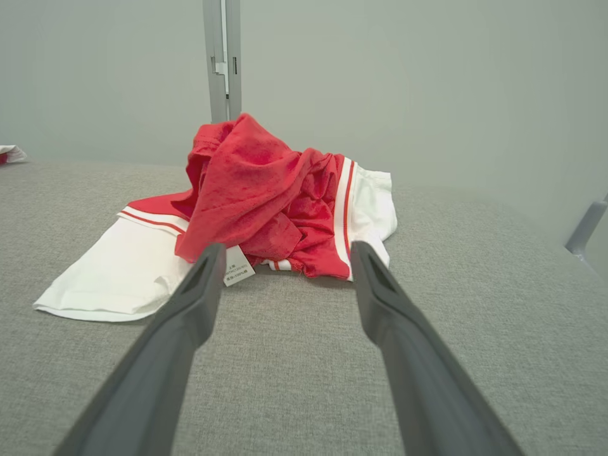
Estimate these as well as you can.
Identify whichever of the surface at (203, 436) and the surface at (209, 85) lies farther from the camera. surface at (209, 85)
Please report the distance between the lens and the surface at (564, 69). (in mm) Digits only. 700
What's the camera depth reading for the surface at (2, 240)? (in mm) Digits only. 277
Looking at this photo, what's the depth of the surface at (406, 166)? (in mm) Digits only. 825
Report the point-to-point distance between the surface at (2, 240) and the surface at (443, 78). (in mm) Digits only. 825
